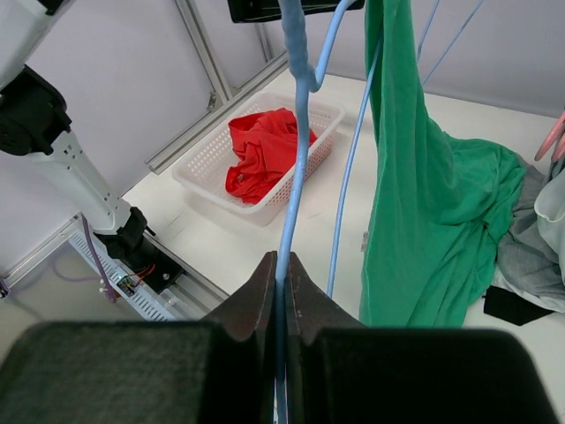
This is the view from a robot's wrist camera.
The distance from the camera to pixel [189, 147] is 38.1 in.
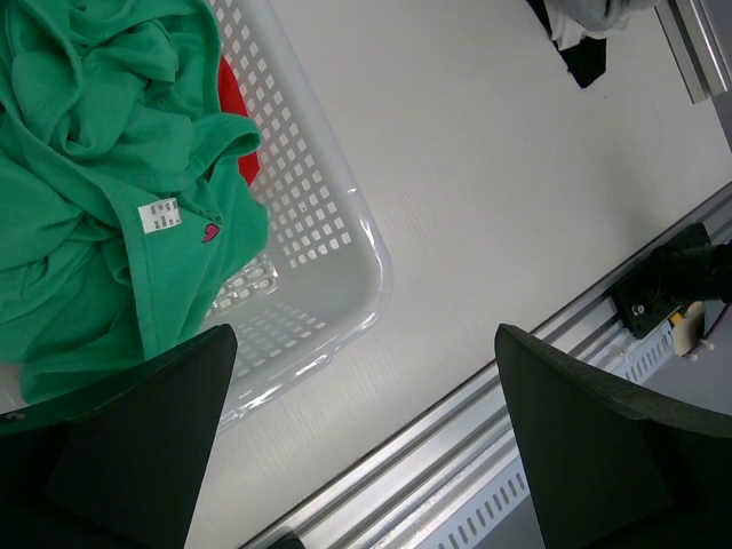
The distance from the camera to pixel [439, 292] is 16.2 in.
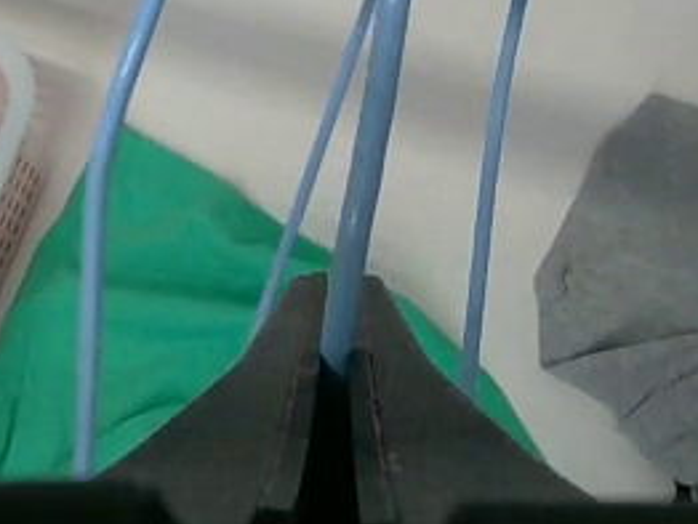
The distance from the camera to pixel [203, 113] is 23.9 in.
